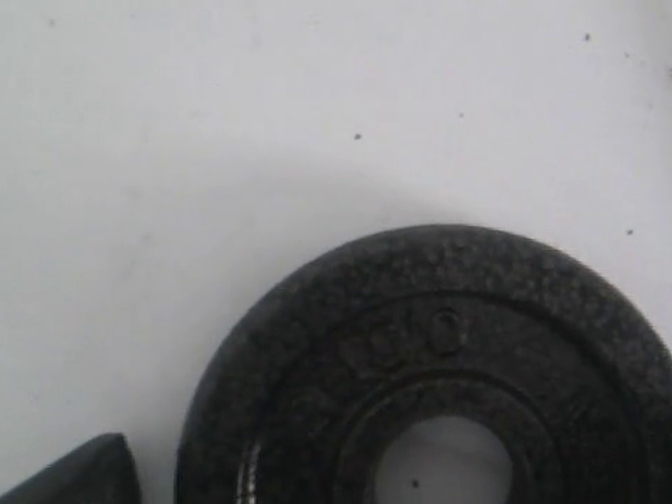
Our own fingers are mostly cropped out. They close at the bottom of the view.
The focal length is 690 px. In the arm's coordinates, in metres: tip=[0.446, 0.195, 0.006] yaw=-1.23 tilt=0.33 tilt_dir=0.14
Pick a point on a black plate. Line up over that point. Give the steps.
Black plate: pixel (435, 330)
Where the gripper would land: (425, 476)
Error right in the picture: about -0.001 m
Error up in the picture: about 0.028 m
Picture right, in the arm's axes = (cos(yaw), sin(yaw)) = (cos(-1.23), sin(-1.23)) = (0.334, -0.942)
Picture up, in the arm's axes = (-sin(yaw), cos(yaw)) = (0.942, 0.334)
Move = error right * picture right + error up * picture up = -0.001 * (0.334, -0.942) + 0.028 * (0.942, 0.334) = (0.026, 0.010) m
Target = tip + move = (0.446, 0.195) + (0.026, 0.010) = (0.472, 0.205) m
Length of the move = sqrt(0.026^2 + 0.010^2) = 0.028 m
Lined up before the move (within 0.02 m)? 0.028 >= 0.02, so no
